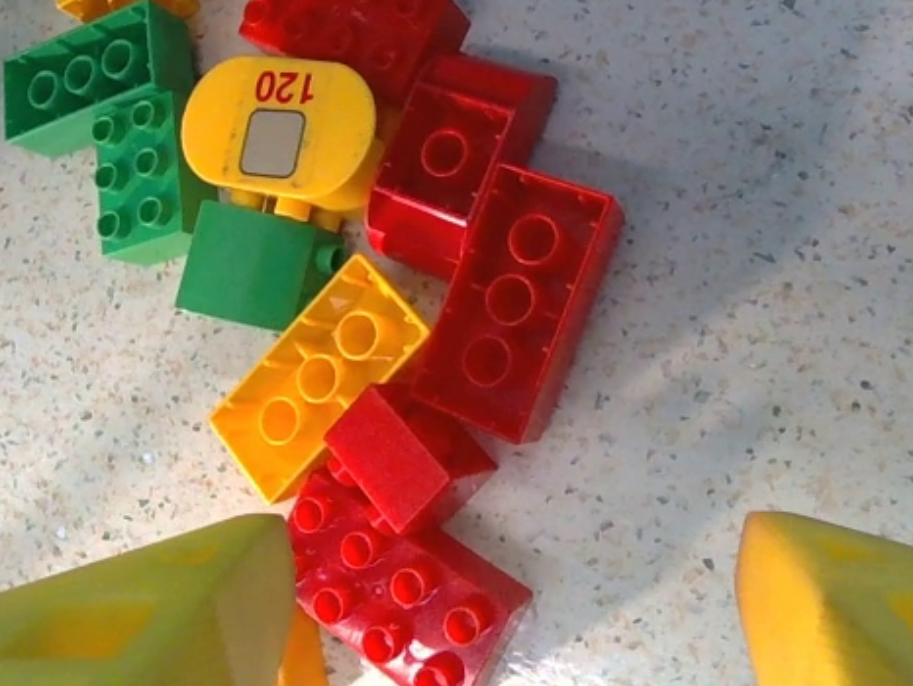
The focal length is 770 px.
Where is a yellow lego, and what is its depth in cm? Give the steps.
Pixel: (353, 338)
Edge pixels: (241, 467), (393, 291)
Size in the image = √((393 - 241)² + (467 - 291)²) = 233 px
Actual size ≈ 6.3 cm
Distance = focal length · actual size / size in the image = 770 · 6.3 / 233 = 20.8 cm
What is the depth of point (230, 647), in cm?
7.4
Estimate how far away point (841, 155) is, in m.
0.19
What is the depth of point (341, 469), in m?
0.19
